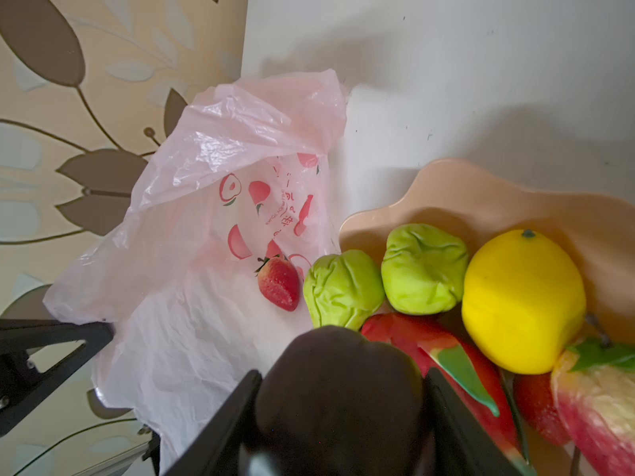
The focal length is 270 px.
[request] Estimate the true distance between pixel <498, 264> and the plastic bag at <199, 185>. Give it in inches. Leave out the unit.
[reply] 8.8
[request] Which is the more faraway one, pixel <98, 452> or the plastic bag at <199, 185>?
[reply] pixel <98, 452>
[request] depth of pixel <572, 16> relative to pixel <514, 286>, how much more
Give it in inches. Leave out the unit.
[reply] 1.1
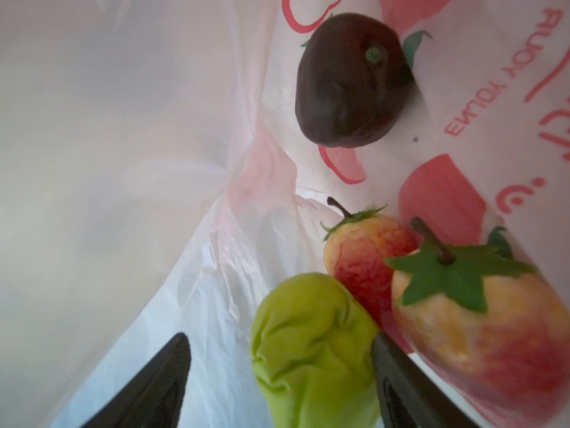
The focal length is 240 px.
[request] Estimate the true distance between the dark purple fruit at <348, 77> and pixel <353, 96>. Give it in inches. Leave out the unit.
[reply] 0.3
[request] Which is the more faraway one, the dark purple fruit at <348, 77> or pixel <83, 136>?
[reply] pixel <83, 136>
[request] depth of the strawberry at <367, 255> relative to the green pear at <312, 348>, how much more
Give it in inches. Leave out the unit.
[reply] 1.3
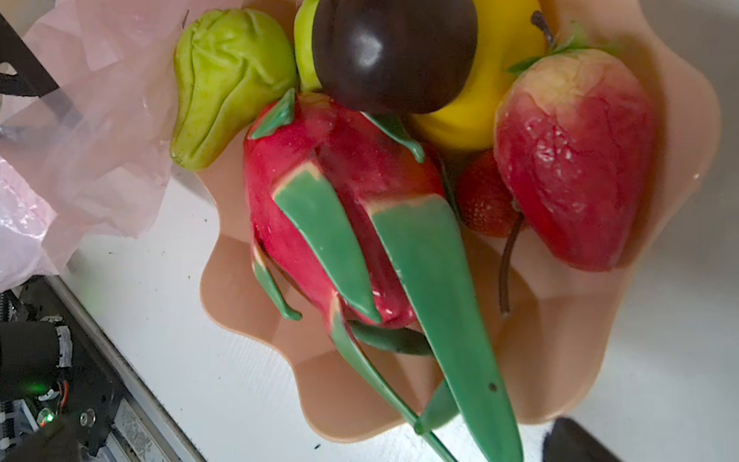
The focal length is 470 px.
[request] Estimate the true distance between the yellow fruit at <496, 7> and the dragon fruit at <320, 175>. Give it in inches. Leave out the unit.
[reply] 3.8
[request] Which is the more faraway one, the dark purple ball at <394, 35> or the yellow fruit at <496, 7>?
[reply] yellow fruit
